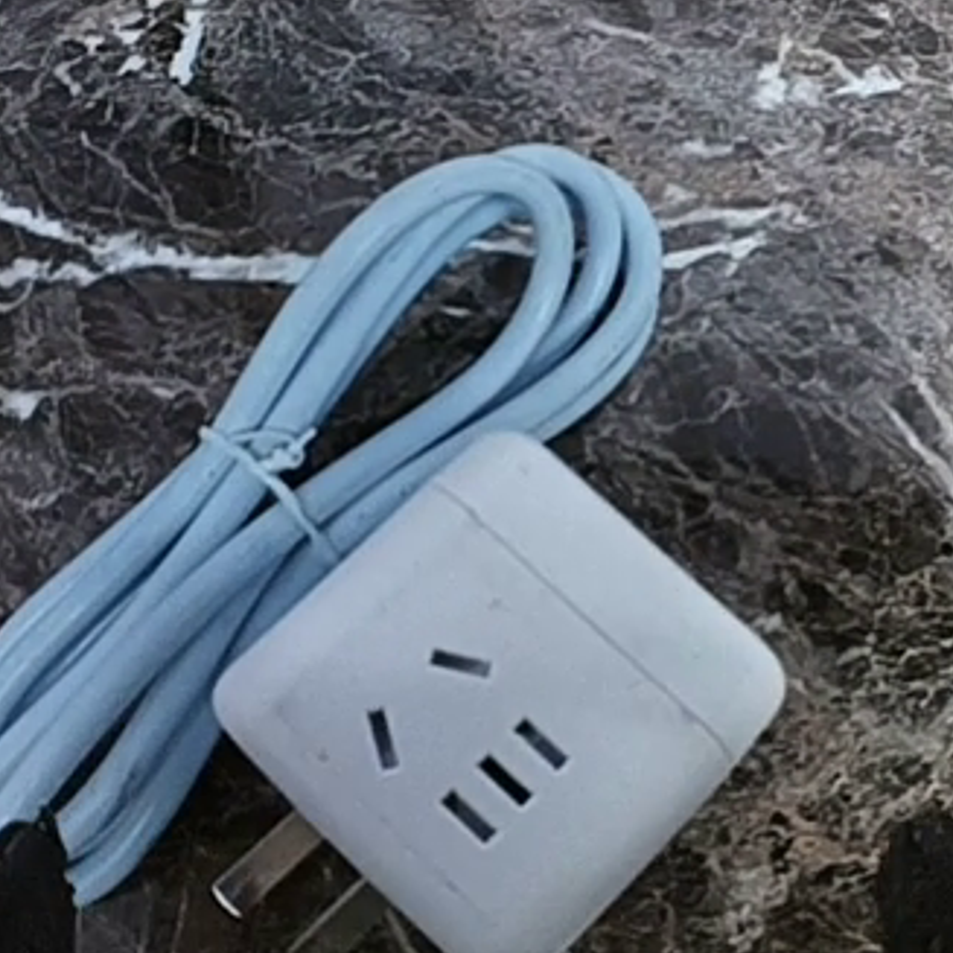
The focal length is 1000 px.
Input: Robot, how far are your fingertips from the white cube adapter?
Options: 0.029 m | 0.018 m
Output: 0.029 m
